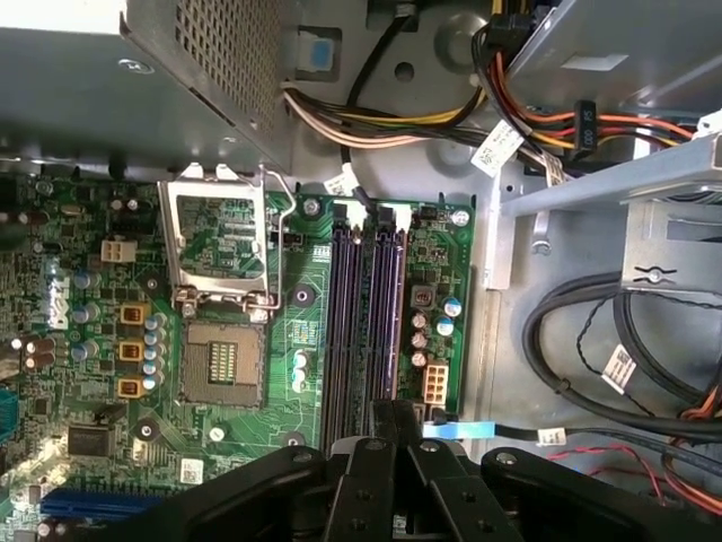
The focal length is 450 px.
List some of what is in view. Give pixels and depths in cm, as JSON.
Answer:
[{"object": "open processor socket", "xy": [220, 293], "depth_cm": 21.5}, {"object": "ram", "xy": [398, 306], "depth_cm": 18.8}]

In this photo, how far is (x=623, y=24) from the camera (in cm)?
13.0

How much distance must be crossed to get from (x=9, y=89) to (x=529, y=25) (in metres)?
0.153

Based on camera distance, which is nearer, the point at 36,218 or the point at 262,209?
the point at 262,209

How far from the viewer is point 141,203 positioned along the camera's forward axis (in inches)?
8.58

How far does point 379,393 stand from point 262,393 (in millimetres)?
59

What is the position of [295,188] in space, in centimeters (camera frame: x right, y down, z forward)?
(-3.4, -4.4, 22.6)

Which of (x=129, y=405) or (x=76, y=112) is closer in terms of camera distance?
(x=76, y=112)

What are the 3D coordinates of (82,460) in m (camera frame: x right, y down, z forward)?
(-0.144, 0.095, 0.228)

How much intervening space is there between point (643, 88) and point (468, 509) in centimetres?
17.6

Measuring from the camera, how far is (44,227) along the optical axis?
220mm

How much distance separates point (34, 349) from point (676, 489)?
313 millimetres

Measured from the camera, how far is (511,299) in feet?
0.767

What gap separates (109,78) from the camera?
97 millimetres

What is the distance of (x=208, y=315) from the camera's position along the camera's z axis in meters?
0.221

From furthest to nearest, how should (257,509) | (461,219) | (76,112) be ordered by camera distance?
(461,219) → (76,112) → (257,509)

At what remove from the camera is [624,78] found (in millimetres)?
168

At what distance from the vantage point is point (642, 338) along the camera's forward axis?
0.229 metres
